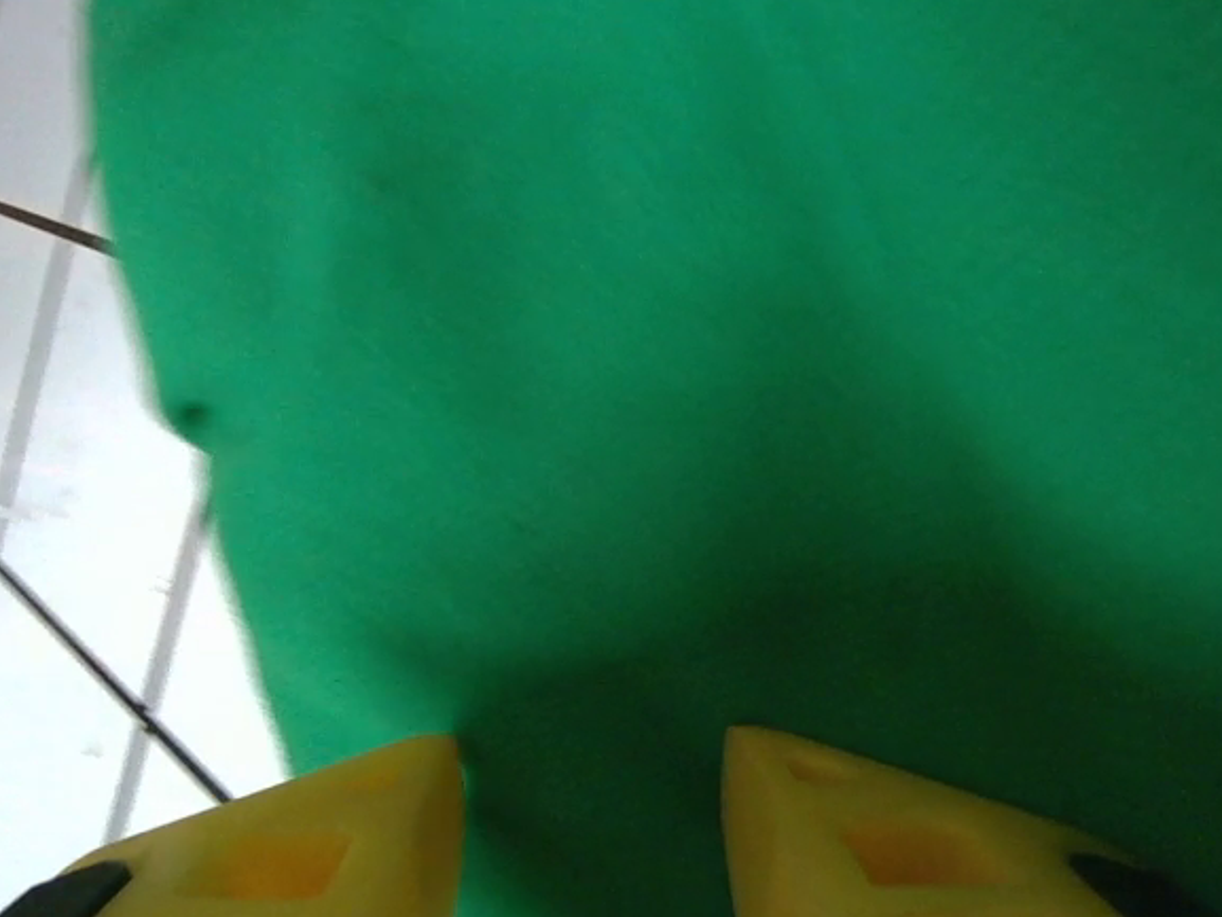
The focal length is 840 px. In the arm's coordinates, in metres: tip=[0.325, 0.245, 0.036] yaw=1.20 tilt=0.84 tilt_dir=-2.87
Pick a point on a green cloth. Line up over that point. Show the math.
Green cloth: at (678, 344)
Spot straight below the gripper: (623, 767)
Offset right in the picture ≈ 0.008 m
Offset up in the picture ≈ 0.050 m
Picture right, in the arm's axes = (cos(yaw), sin(yaw)) = (cos(1.20), sin(1.20)) = (0.362, 0.932)
Picture up, in the arm's axes = (-sin(yaw), cos(yaw)) = (-0.932, 0.362)
Move = offset right × picture right + offset up × picture up = 0.008 × (0.362, 0.932) + 0.050 × (-0.932, 0.362) = (-0.044, 0.026) m
Target = tip + move = (0.325, 0.245) + (-0.044, 0.026) = (0.281, 0.271) m
Length of the move = √((-0.044)² + 0.026²) = 0.051 m
Lined up already (within 0.02 m)? 0.051 ≥ 0.02, so no
